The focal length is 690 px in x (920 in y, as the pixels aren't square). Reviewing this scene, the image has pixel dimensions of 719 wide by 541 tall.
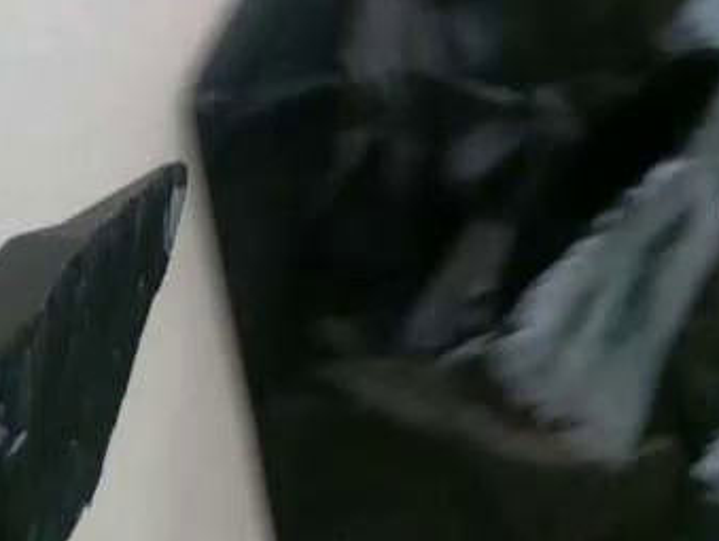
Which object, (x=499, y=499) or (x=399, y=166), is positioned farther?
(x=499, y=499)

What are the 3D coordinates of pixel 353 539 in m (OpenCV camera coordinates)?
(-0.002, 0.103, 0.366)

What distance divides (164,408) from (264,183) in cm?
10.5

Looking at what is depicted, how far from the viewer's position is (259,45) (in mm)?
304

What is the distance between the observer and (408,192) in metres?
0.324

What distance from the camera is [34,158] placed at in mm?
309

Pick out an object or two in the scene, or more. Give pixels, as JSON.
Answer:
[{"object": "garbage bag", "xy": [507, 208]}]

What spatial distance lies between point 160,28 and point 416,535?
233 mm

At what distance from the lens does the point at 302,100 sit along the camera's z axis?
1.020ft

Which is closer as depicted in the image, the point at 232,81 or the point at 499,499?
the point at 232,81

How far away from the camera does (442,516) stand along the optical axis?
37.7 cm

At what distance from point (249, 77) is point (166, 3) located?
0.050 meters

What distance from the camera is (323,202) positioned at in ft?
1.061

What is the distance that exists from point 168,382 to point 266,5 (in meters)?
0.149

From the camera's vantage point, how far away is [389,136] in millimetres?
316

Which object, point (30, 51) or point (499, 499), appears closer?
point (30, 51)

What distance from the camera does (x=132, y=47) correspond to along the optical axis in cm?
31.4

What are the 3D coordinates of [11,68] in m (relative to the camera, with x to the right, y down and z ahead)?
(-0.149, -0.065, 0.298)
